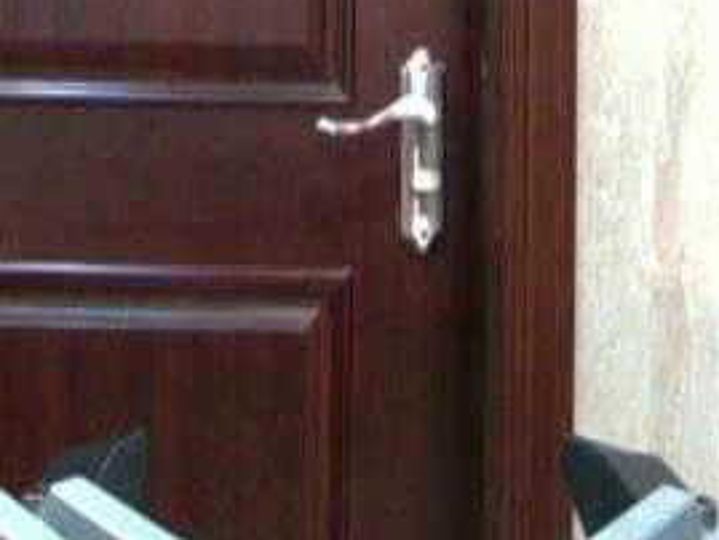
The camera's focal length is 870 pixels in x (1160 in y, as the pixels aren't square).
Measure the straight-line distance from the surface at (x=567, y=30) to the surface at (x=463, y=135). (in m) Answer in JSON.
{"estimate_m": 0.141}
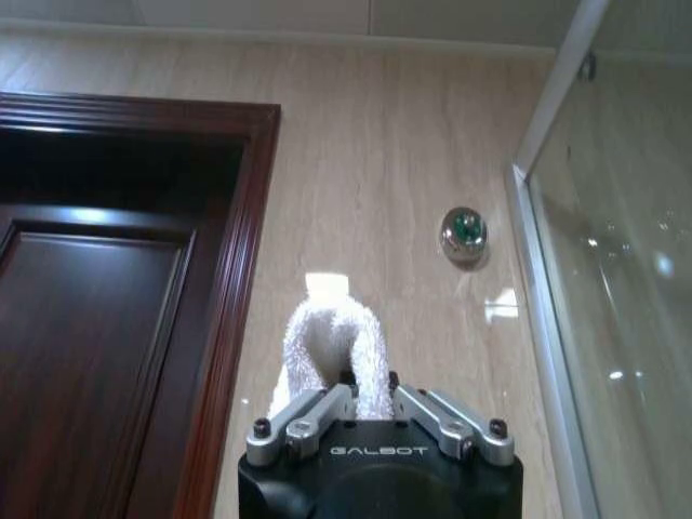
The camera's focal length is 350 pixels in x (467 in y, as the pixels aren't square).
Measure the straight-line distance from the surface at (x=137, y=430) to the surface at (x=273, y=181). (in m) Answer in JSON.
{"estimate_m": 0.440}
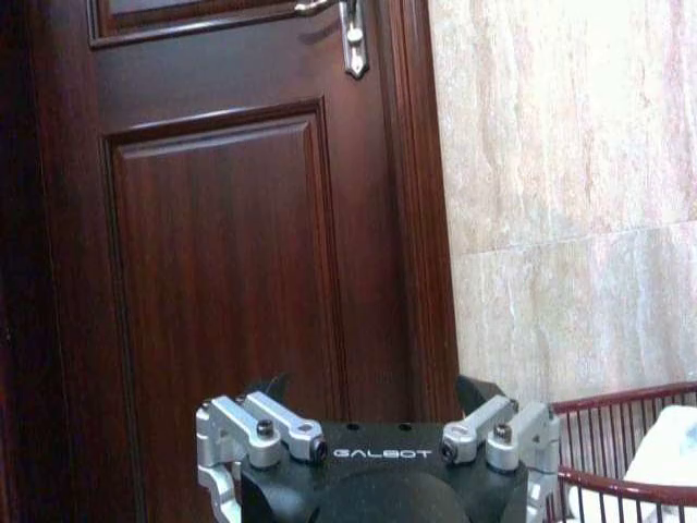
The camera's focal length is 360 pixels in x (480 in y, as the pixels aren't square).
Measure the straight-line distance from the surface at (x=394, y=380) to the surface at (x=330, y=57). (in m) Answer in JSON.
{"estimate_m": 0.489}
